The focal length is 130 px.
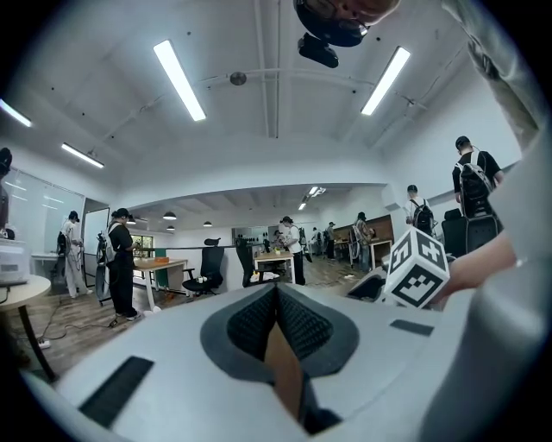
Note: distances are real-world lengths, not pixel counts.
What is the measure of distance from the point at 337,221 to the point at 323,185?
130.38 inches

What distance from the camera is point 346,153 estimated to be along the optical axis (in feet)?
8.881

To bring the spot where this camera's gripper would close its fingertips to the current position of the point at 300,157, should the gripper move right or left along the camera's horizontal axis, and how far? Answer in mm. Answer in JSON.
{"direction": "right", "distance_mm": 573}

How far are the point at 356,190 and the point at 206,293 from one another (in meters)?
5.305

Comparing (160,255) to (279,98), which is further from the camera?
(160,255)

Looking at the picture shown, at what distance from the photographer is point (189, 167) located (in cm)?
269.4

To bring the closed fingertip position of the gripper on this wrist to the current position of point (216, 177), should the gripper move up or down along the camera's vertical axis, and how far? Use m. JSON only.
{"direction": "up", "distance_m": 0.959}

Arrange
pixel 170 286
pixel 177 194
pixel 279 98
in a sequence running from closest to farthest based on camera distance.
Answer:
1. pixel 279 98
2. pixel 170 286
3. pixel 177 194

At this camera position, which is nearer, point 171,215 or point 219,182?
point 219,182

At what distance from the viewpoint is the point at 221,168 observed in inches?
105.08

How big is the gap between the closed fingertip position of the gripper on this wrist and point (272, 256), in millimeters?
2622

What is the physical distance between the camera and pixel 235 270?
2.233 m

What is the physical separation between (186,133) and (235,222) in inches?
151.29

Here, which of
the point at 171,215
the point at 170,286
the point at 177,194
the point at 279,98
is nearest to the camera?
the point at 279,98

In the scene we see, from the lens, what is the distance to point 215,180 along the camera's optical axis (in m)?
2.630

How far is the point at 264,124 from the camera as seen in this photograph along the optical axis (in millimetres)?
2500

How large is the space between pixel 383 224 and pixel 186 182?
533.5cm

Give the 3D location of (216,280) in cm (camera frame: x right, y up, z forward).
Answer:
(-95.6, -102.5, 191.6)

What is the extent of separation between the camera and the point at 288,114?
84.54 inches

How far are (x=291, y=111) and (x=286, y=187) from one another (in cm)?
159.1

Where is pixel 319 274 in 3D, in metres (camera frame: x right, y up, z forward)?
(1.270, -1.582, 3.377)

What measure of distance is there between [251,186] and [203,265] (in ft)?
5.784

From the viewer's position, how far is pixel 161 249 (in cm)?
232.1

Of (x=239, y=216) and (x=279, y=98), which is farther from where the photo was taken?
(x=239, y=216)

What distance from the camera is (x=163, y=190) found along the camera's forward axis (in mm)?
2630

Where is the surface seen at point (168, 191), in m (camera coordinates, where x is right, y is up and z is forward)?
(-2.568, 0.670, 2.622)

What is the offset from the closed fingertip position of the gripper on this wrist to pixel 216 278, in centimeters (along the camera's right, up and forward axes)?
(-95.5, -93.4, 182.9)
